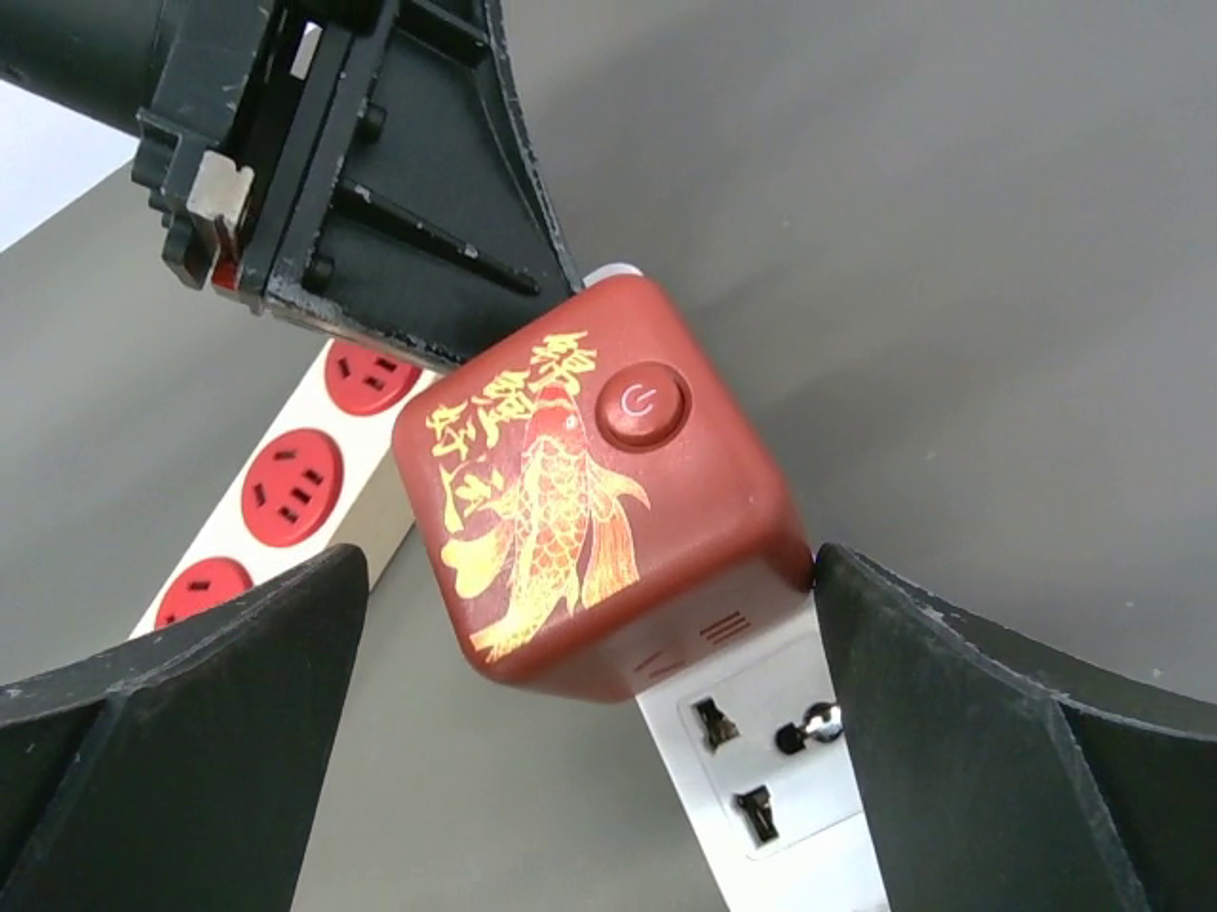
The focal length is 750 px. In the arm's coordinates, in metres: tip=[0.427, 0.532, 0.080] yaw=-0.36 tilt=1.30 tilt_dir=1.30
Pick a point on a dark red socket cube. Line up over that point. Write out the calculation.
Dark red socket cube: at (605, 512)
Where the gripper would land: (589, 563)
Error right in the image ≈ 0.015 m
Error up in the image ≈ -0.003 m
Image right, in the arm's axes = (cos(yaw), sin(yaw)) = (cos(-0.36), sin(-0.36)) = (0.936, -0.352)
Image up, in the arm's axes = (-sin(yaw), cos(yaw)) = (0.352, 0.936)
Move = error right × image right + error up × image up = 0.015 × (0.936, -0.352) + (-0.003) × (0.352, 0.936) = (0.013, -0.008) m
Goal = tip + move = (0.427, 0.532) + (0.013, -0.008) = (0.440, 0.524) m
Length of the move = √(0.013² + (-0.008)²) = 0.015 m
Lined up before the move (within 0.02 m)? 0.015 < 0.02, so yes
